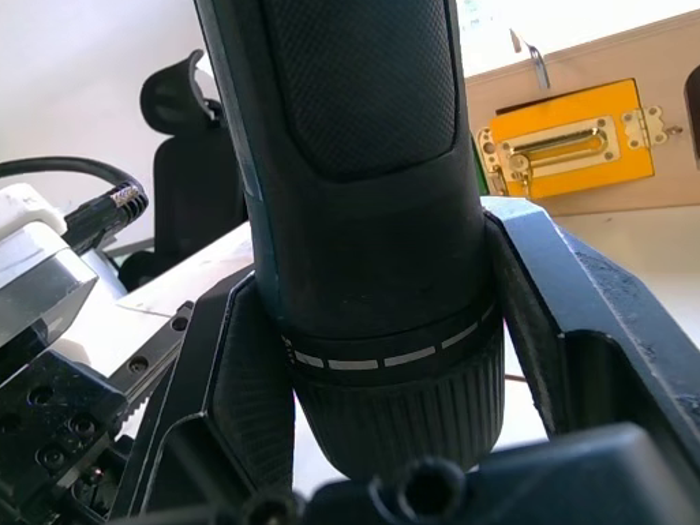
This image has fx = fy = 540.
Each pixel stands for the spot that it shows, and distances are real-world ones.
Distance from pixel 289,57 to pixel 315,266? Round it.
About 3 cm.
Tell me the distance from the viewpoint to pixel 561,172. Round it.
About 30 cm.
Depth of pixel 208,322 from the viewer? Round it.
About 8 cm.
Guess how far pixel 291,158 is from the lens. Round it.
About 6 cm.
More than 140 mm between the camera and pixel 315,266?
Nope.
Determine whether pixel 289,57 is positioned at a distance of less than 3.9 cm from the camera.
Nope.
